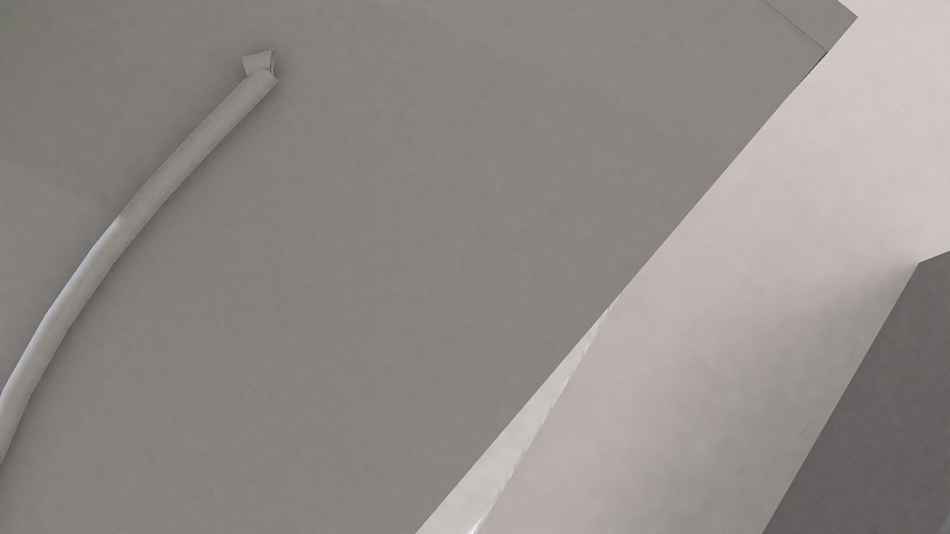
Question: Not the pixel distance, the real one: how far is the point at (508,285) from the point at (756,141)?
[a] 21 centimetres
[b] 117 centimetres
[c] 66 centimetres
[d] 38 centimetres
Answer: b

Question: Which is the closer of the two, the point at (914,149) or the point at (161,44)?
[a] the point at (161,44)
[b] the point at (914,149)
Answer: a

Question: Distance, the point at (772,125) to the point at (914,149)?
[a] 9 centimetres
[b] 6 centimetres
[c] 15 centimetres
Answer: c

Question: the camera and the point at (772,125) more than 300 centimetres apart?
[a] Yes
[b] No
Answer: b

Question: Could you work out the distance between the point at (217,255) and the point at (620,23)?
[a] 13 centimetres
[b] 4 centimetres
[c] 7 centimetres
Answer: a

